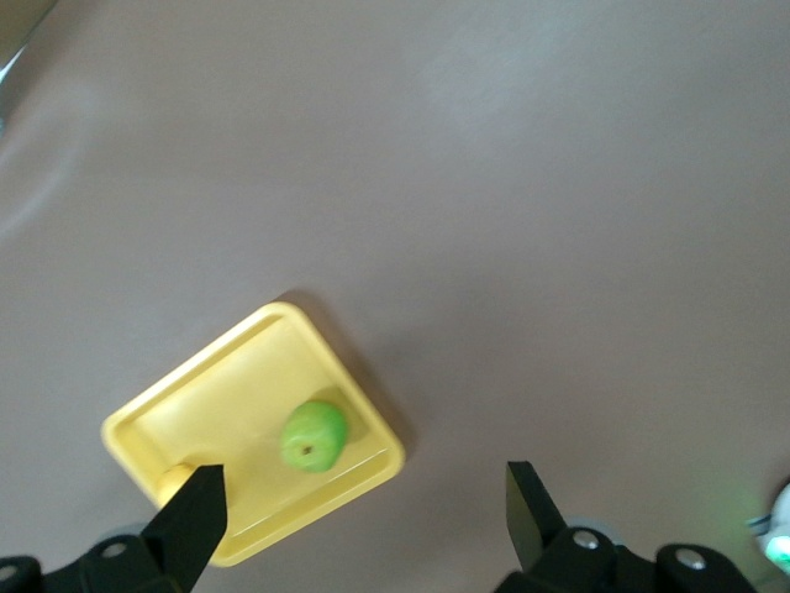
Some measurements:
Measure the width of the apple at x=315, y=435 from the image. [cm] Around 7.2cm
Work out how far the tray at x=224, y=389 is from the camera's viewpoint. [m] Around 0.616m
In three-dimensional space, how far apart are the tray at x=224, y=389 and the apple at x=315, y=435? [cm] Around 15.4cm
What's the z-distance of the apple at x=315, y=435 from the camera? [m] Around 0.545m
